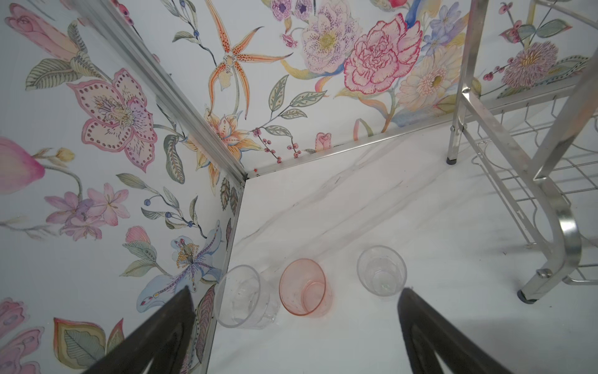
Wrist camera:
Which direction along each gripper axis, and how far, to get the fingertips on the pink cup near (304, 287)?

0.7 inches to the right; 9.6 inches down; 7.9 inches forward

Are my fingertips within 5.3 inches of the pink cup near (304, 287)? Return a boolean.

False

